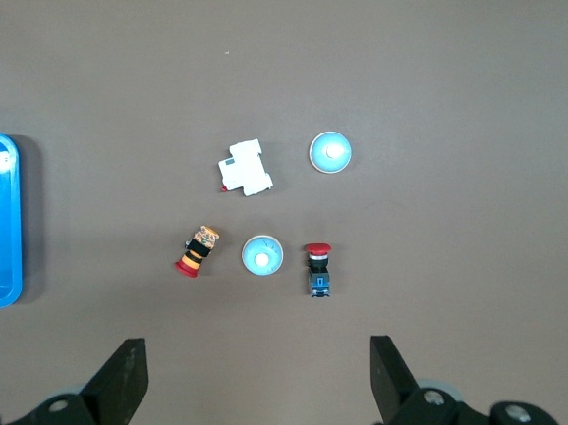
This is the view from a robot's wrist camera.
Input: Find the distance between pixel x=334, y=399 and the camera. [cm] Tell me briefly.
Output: 62.9 cm, roughly.
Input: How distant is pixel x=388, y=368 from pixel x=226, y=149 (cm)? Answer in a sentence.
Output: I'd say 50.3 cm.
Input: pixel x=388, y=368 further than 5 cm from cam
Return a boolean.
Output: true
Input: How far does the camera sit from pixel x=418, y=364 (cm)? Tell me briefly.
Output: Roughly 62.7 cm.
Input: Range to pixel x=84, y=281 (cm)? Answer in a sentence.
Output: It's 60.0 cm away.
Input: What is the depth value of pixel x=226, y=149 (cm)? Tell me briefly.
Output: Close to 58.8 cm.
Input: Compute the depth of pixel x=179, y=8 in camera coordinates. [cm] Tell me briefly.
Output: About 56.6 cm from the camera.
